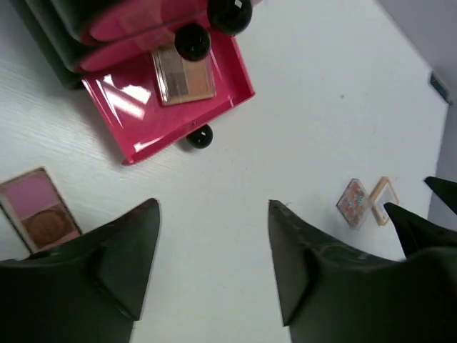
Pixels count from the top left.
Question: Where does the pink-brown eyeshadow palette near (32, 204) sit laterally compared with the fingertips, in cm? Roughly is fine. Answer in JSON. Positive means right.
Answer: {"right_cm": -17}

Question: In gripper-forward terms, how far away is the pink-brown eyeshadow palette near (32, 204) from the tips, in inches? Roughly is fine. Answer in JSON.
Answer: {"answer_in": 2}

